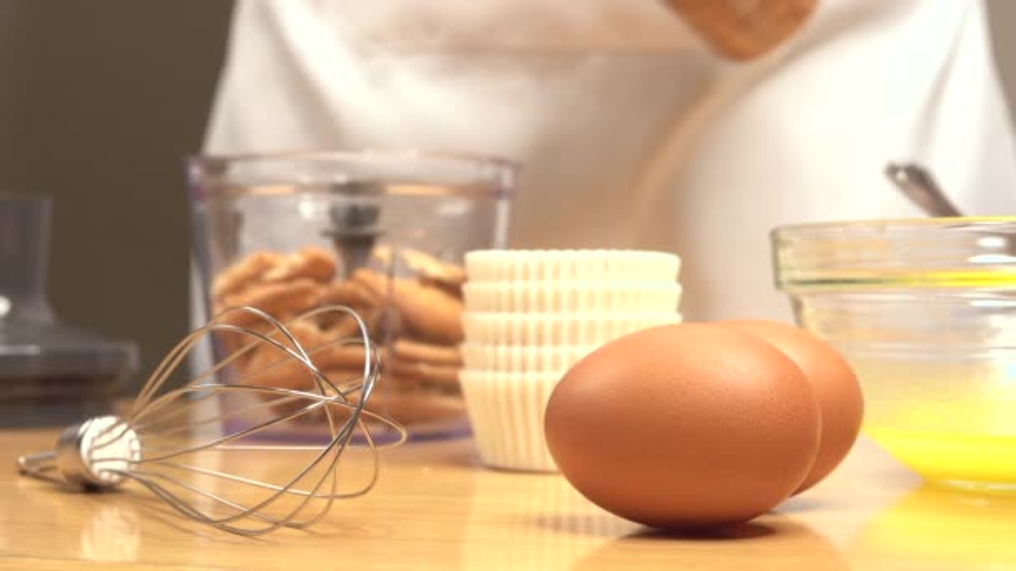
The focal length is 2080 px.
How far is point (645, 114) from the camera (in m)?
0.873
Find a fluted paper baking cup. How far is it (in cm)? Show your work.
Location: (558, 328)
Edges: (465, 331), (680, 319)
Span in pixels = sqrt((680 - 465)**2 + (331 - 319)**2) = 215 px
True span ~ 6.1 cm
Distance from the camera = focal length * true span / span in pixels = 2080 * 6.1 / 215 = 59.0 cm
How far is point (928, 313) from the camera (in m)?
0.537
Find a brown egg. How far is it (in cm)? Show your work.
Location: (685, 424)
Edges: (545, 424), (816, 428)
Span in pixels = sqrt((816 - 545)**2 + (428 - 424)**2) = 271 px
True span ~ 6.0 cm
Distance from the camera = focal length * true span / span in pixels = 2080 * 6.0 / 271 = 46.1 cm
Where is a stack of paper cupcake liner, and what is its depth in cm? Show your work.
Location: (547, 333)
Edges: (470, 421), (627, 251)
Span in pixels = sqrt((627 - 470)**2 + (421 - 251)**2) = 231 px
True span ~ 6.5 cm
Distance from the camera = focal length * true span / span in pixels = 2080 * 6.5 / 231 = 58.5 cm
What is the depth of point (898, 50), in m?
0.874
